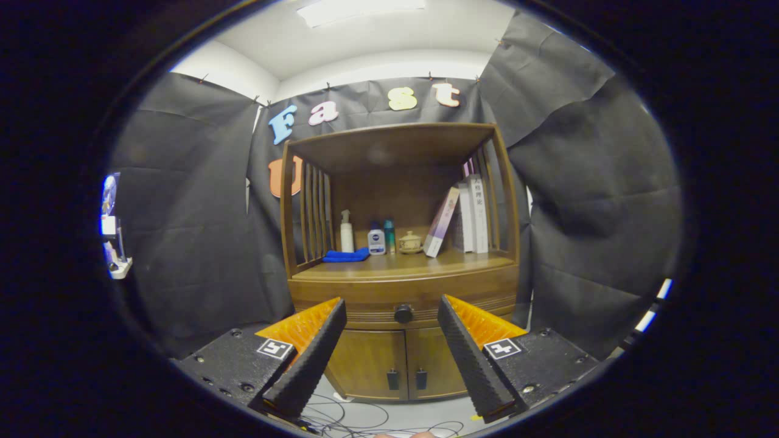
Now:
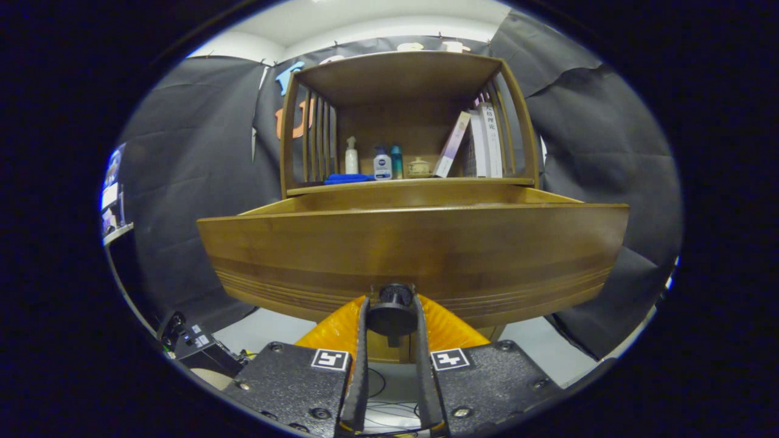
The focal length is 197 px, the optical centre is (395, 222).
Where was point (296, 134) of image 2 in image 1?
[289, 191]
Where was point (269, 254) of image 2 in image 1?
hidden
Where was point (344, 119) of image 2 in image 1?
[337, 187]
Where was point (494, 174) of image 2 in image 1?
[480, 249]
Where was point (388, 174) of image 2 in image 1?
[382, 248]
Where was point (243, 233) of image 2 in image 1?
hidden
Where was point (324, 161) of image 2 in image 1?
[320, 232]
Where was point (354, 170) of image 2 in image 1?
[349, 245]
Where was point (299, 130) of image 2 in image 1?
[292, 187]
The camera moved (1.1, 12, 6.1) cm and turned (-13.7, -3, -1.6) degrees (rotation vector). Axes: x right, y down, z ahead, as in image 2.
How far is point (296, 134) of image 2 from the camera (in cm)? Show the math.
Match in image 1: (289, 191)
Lens distortion: too large to triangulate
Depth ≈ 92.0 cm
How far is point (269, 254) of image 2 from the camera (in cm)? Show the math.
Match in image 1: hidden, so can't triangulate
Depth ≈ 17.4 cm
